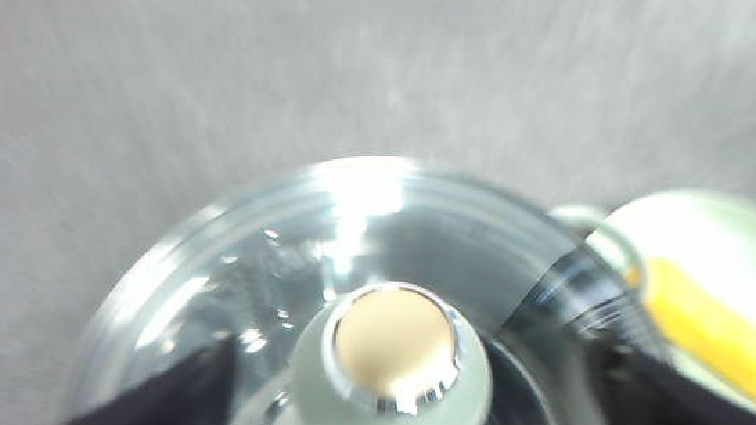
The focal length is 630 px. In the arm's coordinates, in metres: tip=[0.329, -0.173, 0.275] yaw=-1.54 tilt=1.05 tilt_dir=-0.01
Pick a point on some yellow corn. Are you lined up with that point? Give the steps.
Yellow corn: pixel (704, 327)
Going straight down, the gripper lands: below the picture
Offset right in the picture ~ 0.200 m
Offset up in the picture ~ 0.144 m
Picture right, in the arm's axes = (cos(yaw), sin(yaw)) = (cos(-1.54), sin(-1.54)) = (0.031, -1.000)
Picture up, in the arm's axes = (-sin(yaw), cos(yaw)) = (1.000, 0.031)
Move = offset right * picture right + offset up * picture up = 0.200 * (0.031, -1.000) + 0.144 * (1.000, 0.031) = (0.150, -0.196) m
Target = tip + move = (0.329, -0.173) + (0.150, -0.196) = (0.479, -0.369) m
Length of the move = sqrt(0.150**2 + (-0.196)**2) = 0.247 m
Lined up (within 0.02 m)? 0.247 >= 0.02, so no
